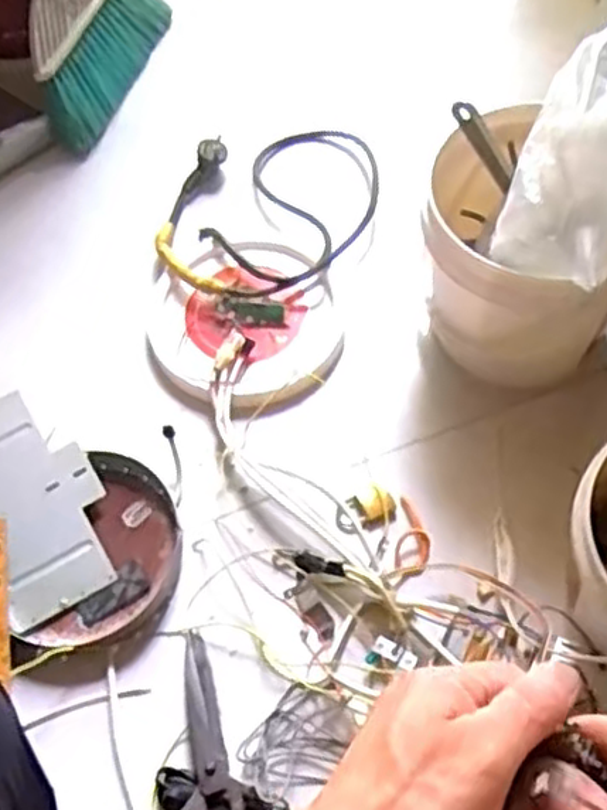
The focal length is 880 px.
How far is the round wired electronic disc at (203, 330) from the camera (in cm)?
99.9
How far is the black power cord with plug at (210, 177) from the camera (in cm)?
107.9
